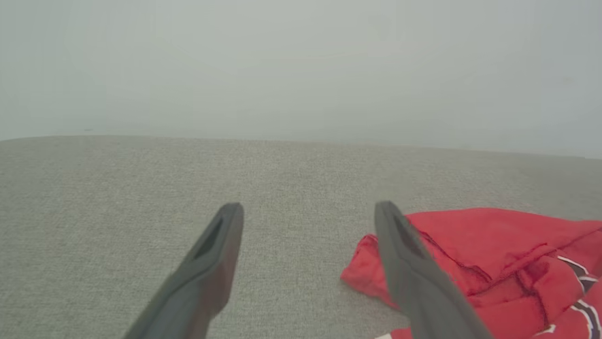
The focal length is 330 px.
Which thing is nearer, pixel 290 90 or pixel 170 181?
pixel 170 181

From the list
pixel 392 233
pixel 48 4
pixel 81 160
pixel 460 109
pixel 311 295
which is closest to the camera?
pixel 392 233

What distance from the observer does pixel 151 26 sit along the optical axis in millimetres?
549

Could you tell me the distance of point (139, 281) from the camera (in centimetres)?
24.3

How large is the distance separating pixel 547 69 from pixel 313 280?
620 millimetres

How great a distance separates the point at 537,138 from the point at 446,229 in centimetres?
54.9

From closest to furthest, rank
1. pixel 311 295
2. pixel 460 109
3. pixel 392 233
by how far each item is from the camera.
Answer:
1. pixel 392 233
2. pixel 311 295
3. pixel 460 109

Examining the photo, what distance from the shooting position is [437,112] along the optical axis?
630 mm

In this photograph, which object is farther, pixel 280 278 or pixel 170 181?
pixel 170 181

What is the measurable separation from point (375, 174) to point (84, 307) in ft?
0.967

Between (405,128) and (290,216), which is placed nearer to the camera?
(290,216)

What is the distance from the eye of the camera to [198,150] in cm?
42.9

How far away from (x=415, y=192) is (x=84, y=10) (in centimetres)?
56.5

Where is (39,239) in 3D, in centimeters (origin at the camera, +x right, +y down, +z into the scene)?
(-21.5, 5.8, 27.6)

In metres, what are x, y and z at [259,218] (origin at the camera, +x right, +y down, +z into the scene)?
(-0.038, 0.045, 0.304)

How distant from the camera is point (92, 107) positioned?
62.4 centimetres

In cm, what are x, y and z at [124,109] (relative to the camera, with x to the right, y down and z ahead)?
(-32.1, -10.9, 62.6)

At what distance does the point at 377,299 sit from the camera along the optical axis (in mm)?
236

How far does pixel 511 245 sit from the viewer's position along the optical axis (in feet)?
0.802

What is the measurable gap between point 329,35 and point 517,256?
44.5 centimetres

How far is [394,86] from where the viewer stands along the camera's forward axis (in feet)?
1.974

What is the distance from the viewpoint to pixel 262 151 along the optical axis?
43.3cm

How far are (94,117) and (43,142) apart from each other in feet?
0.695
